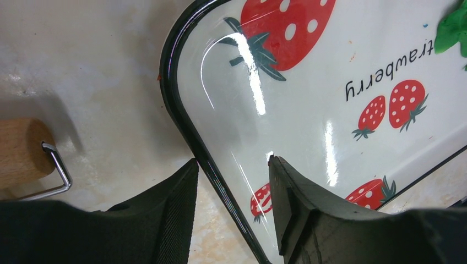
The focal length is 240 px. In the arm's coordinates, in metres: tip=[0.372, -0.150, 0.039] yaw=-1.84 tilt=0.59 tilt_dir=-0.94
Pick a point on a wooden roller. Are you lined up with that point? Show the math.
Wooden roller: at (26, 163)
Spot straight below the gripper: (228, 151)
Offset right in the picture ≈ -0.095 m
Offset up in the picture ≈ 0.029 m (measured in the arm's xy plane; from this camera angle, the point appears below the landing spot)
Picture right, in the arm's axes = (cos(yaw), sin(yaw)) = (cos(-1.84), sin(-1.84)) = (-0.266, -0.964)
Picture up, in the arm's axes = (-sin(yaw), cos(yaw)) = (0.964, -0.266)
Move = offset right × picture right + offset up × picture up = -0.095 × (-0.266, -0.964) + 0.029 × (0.964, -0.266) = (0.053, 0.084) m
New position = tip + move = (0.372, -0.150) + (0.053, 0.084) = (0.425, -0.066) m
Length of the move = √(0.053² + 0.084²) = 0.099 m
Lined up (within 0.02 m)? 0.099 ≥ 0.02, so no
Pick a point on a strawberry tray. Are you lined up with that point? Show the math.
Strawberry tray: at (311, 85)
Spot straight below the gripper: (228, 151)
Offset right in the picture ≈ 0.062 m
Offset up in the picture ≈ 0.041 m
Picture right, in the arm's axes = (cos(yaw), sin(yaw)) = (cos(-1.84), sin(-1.84)) = (-0.266, -0.964)
Picture up, in the arm's axes = (-sin(yaw), cos(yaw)) = (0.964, -0.266)
Move = offset right × picture right + offset up × picture up = 0.062 × (-0.266, -0.964) + 0.041 × (0.964, -0.266) = (0.023, -0.071) m
New position = tip + move = (0.372, -0.150) + (0.023, -0.071) = (0.395, -0.221) m
Length of the move = √(0.023² + (-0.071)²) = 0.075 m
Lined up (within 0.02 m)? 0.075 ≥ 0.02, so no
